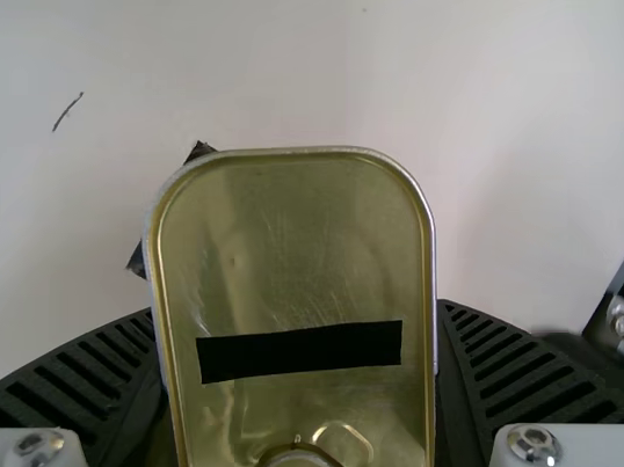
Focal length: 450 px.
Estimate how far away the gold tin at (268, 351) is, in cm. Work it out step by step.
Physical span ≈ 5.8 cm
Opposite edges: (159, 353), (434, 350)
Span in the image = √((434 − 159)² + (353 − 350)²) = 275 px
Depth = focal length × physical span / span in the image = 450 × 5.8 / 275 = 9.5 cm
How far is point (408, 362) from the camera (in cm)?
10.1
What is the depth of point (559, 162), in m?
0.23
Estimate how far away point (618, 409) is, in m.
0.08
